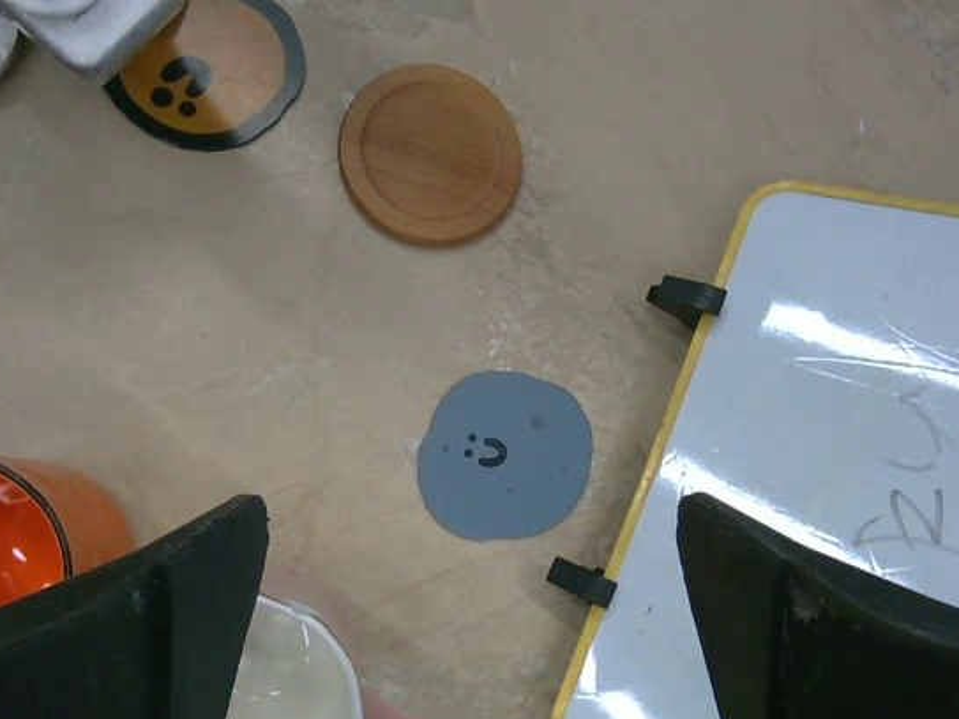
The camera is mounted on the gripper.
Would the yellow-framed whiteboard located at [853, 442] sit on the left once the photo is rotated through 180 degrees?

Yes.

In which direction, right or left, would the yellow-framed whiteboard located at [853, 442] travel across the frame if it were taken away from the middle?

Right.

